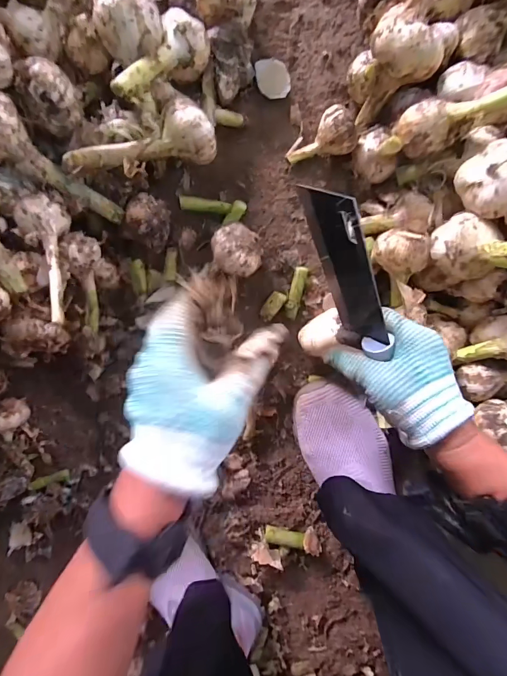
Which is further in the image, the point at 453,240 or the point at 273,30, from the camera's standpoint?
the point at 273,30

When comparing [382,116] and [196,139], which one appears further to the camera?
[382,116]

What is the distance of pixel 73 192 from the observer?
0.320m

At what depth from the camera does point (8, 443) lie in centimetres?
41.7

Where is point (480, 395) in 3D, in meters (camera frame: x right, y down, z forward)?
(0.228, 0.057, 0.353)

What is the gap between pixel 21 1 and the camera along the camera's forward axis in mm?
299

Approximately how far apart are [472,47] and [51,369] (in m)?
0.563

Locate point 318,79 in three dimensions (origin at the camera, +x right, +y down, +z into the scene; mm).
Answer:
(71, -281, 371)

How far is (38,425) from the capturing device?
0.431 meters

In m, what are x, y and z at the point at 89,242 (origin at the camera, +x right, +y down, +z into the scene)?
(-0.159, -0.093, 0.336)

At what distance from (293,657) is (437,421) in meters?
0.467

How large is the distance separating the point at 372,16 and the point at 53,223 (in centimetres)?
35.7

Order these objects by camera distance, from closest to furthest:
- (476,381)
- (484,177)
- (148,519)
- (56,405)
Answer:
(148,519) < (484,177) < (476,381) < (56,405)

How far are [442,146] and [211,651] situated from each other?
0.465 m

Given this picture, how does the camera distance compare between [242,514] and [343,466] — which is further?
[242,514]

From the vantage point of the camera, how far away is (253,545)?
46.1 cm

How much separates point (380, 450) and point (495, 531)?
0.159 m

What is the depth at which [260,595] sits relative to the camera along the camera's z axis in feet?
1.562

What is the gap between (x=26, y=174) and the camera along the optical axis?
1.011ft

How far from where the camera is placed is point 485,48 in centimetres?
33.3

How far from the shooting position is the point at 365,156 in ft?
1.163

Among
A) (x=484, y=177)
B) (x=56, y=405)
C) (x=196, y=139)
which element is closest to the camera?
(x=484, y=177)

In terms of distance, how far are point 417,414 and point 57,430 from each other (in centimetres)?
40.7
